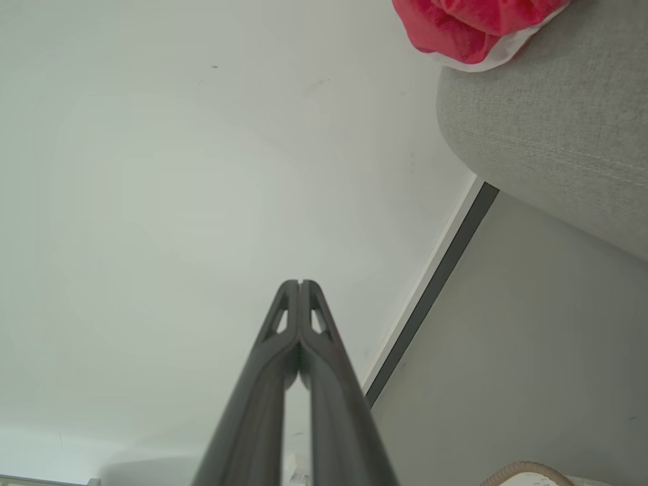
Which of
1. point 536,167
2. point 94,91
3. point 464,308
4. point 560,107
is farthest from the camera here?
point 464,308

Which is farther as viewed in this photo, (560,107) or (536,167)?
(536,167)

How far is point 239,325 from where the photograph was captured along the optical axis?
75.5 centimetres

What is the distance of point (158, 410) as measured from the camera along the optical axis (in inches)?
33.01

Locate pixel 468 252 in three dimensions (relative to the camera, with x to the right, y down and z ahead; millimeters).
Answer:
(321, 23, 756)

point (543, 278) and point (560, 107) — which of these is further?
point (543, 278)

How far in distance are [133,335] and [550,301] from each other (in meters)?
0.845

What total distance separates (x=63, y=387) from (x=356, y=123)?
0.940m

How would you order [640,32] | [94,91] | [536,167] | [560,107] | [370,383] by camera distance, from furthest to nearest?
[370,383] > [94,91] > [536,167] > [560,107] > [640,32]

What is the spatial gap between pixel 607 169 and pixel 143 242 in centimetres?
69.0

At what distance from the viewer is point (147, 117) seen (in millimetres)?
551

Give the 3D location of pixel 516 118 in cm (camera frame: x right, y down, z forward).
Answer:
(14.0, -9.1, 25.3)

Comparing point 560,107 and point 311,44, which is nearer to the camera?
point 560,107

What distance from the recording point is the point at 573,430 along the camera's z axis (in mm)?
449

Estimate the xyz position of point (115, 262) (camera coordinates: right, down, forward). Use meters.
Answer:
(-0.433, 0.040, 0.648)

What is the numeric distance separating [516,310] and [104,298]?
0.828 metres

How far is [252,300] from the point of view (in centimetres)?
73.3

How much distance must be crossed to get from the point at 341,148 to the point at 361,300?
34.9cm

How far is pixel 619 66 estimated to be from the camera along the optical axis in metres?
0.174

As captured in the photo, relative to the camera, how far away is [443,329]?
767 mm

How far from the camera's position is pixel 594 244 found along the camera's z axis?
50.4 centimetres

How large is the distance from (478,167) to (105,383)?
94.1 cm

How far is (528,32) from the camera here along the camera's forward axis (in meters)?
0.222
